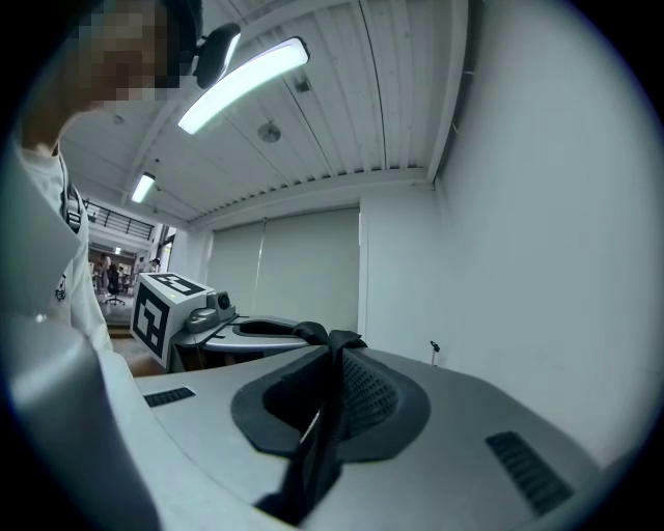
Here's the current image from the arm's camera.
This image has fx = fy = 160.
Prompt: Of the spot at (442,333) and the spot at (295,214), which sits deeper in the scene?
Response: The spot at (295,214).

Prompt: Please tell me the depth of the spot at (438,352) as seen from the camera. [meters]
Response: 1.55 metres.

Prompt: how far away is the spot at (308,280) from the camera in this shot
[meters]
Response: 2.54 metres.

Prompt: The spot at (342,271) — depth in meters?
Response: 2.38 metres.

